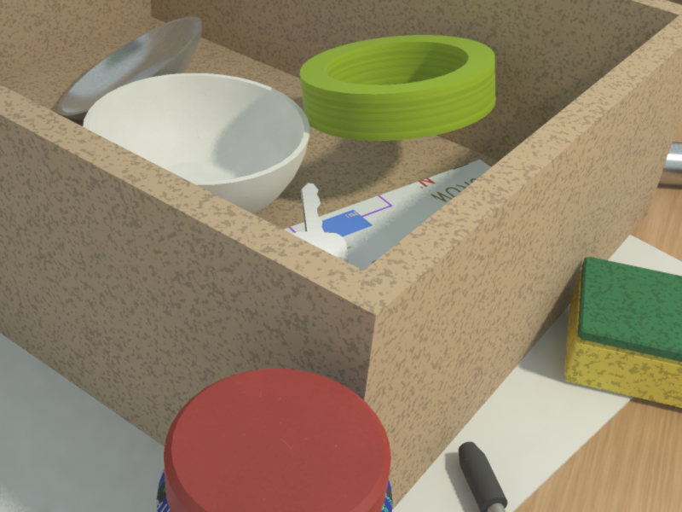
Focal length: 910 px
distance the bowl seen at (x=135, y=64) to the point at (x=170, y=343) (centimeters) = 31
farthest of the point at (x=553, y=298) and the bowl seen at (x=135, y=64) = bowl seen at (x=135, y=64)
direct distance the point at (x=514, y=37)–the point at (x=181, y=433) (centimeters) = 35
